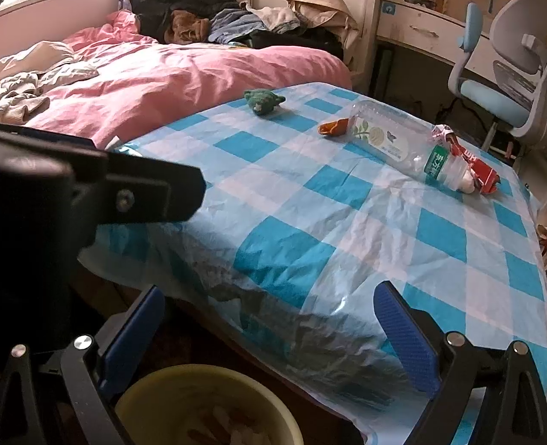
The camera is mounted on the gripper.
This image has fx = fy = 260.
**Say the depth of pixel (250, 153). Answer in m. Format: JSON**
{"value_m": 0.273}

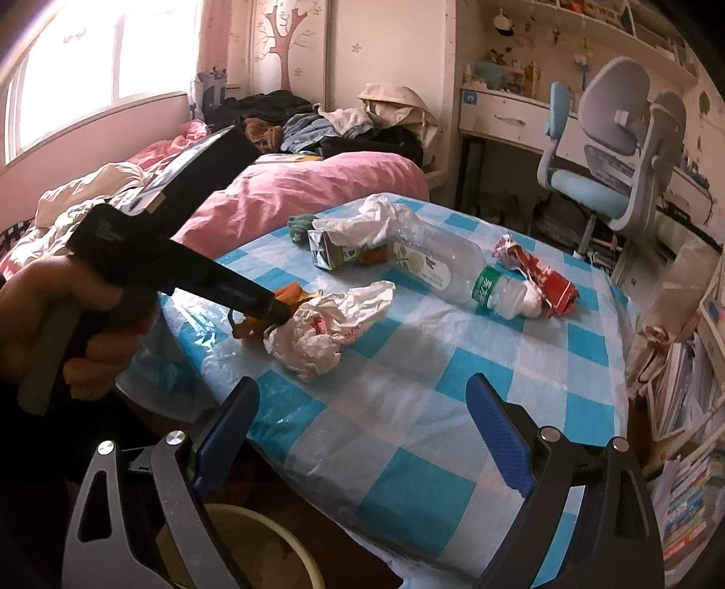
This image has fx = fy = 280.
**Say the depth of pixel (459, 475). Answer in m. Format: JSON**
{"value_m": 0.142}

